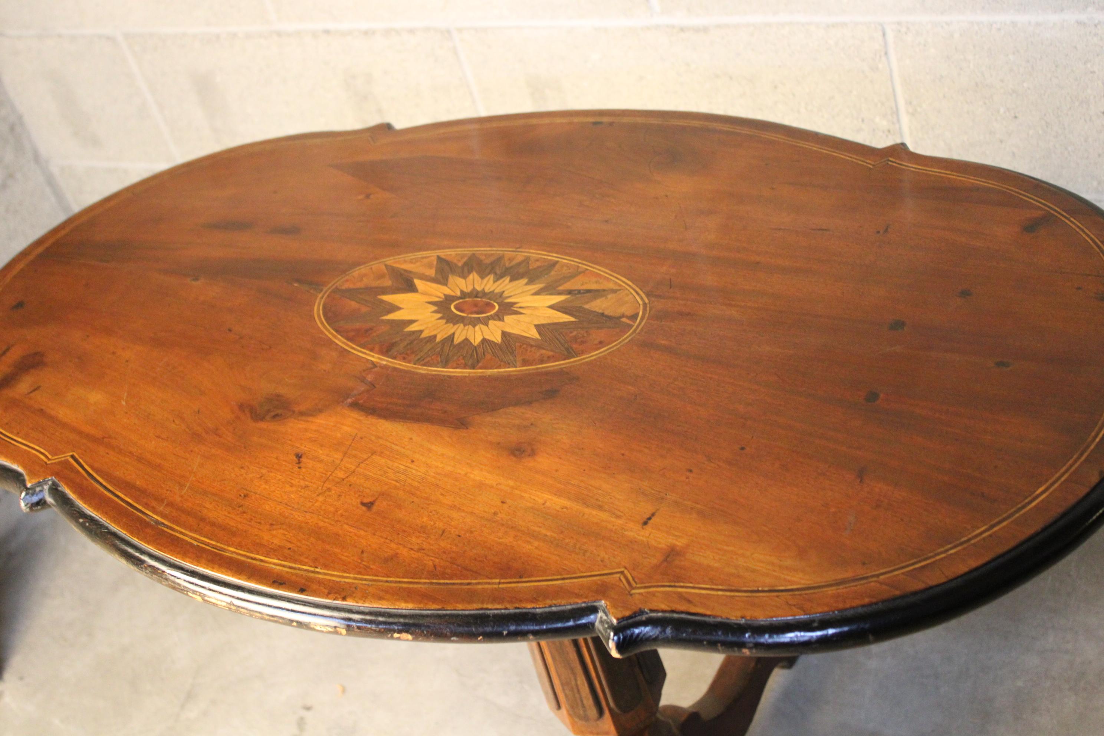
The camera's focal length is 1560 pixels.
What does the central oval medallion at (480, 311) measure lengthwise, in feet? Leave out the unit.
1.0
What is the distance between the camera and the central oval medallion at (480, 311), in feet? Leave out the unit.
4.6
